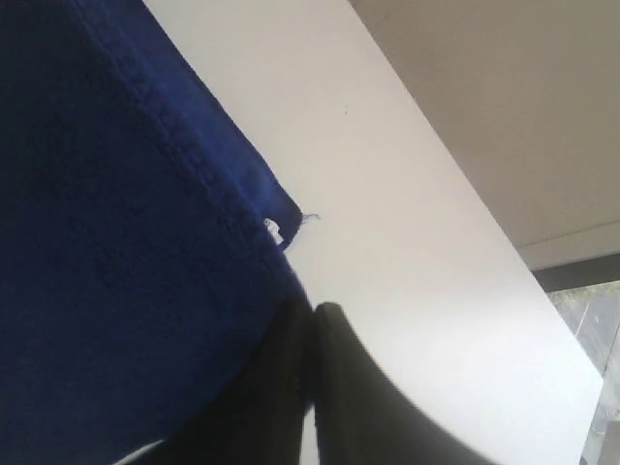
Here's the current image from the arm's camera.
camera-nearest of pixel (260, 445) and pixel (385, 200):
Pixel (260, 445)
farther object (pixel (272, 193) | pixel (121, 275)):
Pixel (272, 193)
pixel (274, 448)/pixel (518, 114) farther from lens:
Pixel (518, 114)
pixel (341, 33) distance from lens:
45.7 centimeters
pixel (341, 33) ↔ pixel (385, 200) distance:
16.8 centimeters
distance from pixel (518, 114) to pixel (274, 448):
81.1 centimeters
d(pixel (260, 445), pixel (272, 193)):
29.3 centimeters
